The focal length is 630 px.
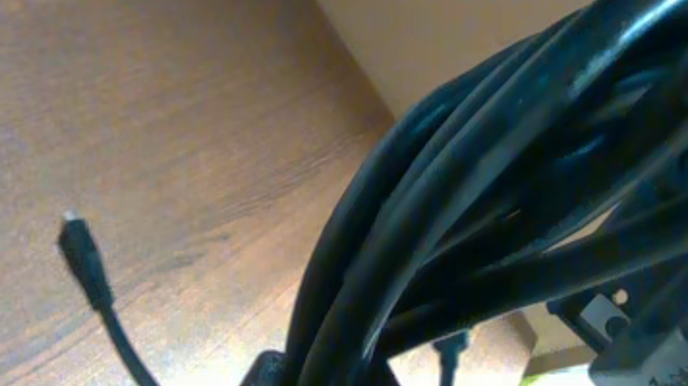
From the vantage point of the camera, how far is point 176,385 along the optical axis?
0.511 metres

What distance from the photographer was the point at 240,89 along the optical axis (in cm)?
70.2

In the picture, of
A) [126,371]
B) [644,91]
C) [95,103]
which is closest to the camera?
[644,91]

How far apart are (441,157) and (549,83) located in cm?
1.5

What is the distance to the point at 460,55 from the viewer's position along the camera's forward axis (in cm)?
80.8

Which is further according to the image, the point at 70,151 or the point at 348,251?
the point at 70,151

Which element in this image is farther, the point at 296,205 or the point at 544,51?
the point at 296,205

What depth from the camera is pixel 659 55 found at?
0.074 metres

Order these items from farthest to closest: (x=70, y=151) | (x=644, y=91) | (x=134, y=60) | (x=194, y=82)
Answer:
(x=194, y=82)
(x=134, y=60)
(x=70, y=151)
(x=644, y=91)

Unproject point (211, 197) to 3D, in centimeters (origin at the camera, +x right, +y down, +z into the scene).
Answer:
(-13.0, 0.4, 61.3)

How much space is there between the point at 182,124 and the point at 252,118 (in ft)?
0.307

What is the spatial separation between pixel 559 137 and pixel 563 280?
0.063 ft

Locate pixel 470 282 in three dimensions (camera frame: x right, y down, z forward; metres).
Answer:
(0.017, 0.012, 0.087)

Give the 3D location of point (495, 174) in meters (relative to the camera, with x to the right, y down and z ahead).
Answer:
(0.019, -0.002, 0.077)

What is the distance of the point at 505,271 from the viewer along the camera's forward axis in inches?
3.34

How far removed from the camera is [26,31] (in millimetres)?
542

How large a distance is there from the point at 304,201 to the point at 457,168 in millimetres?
625

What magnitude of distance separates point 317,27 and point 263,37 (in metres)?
0.116

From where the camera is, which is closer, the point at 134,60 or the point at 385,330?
the point at 385,330

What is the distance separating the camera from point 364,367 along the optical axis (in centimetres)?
8.6

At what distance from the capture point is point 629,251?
0.261 ft

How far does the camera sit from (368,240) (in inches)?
3.27

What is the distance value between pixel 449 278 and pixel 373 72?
0.817m
